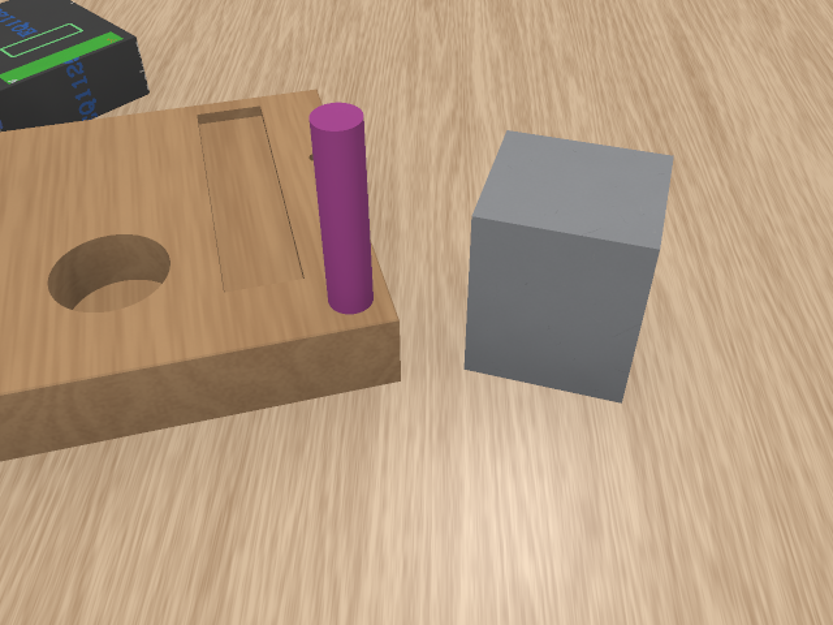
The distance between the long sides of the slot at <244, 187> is 1.0 inches.
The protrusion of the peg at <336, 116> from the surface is 2.5 inches.
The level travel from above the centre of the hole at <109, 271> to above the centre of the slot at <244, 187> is 2.3 inches.
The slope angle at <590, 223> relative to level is 0 degrees.
